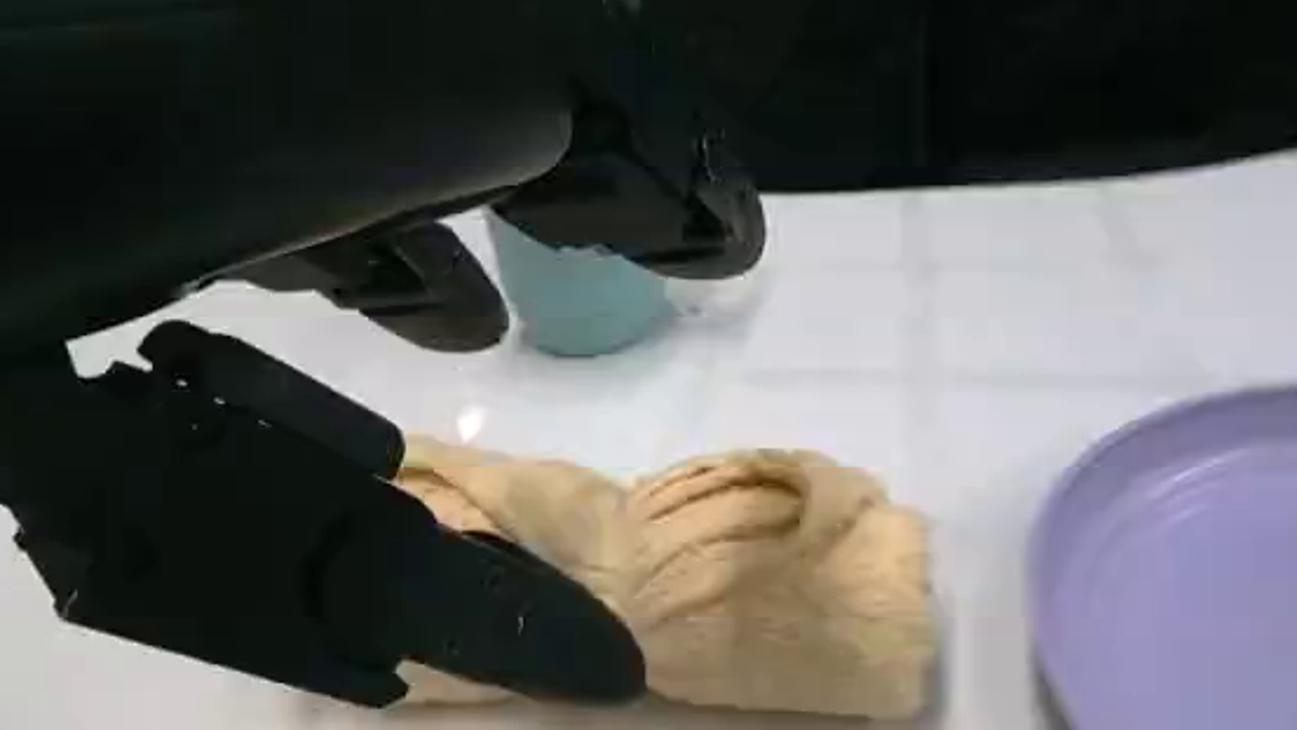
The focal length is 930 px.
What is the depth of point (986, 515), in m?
0.29
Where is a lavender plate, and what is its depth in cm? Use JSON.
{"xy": [1209, 651], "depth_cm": 22.5}
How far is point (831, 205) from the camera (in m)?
0.49
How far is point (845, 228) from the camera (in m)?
0.46
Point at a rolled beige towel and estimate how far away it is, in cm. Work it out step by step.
Position in the image: (763, 576)
Edges: (658, 693), (673, 465)
Size in pixels = √((673 − 658)² + (693 − 465)²) = 228 px
True size ≈ 5.8 cm
Distance from the camera = focal length × true size ÷ size in pixels = 930 × 5.8 ÷ 228 = 23.7 cm
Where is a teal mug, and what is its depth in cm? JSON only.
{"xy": [575, 299], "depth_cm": 38.8}
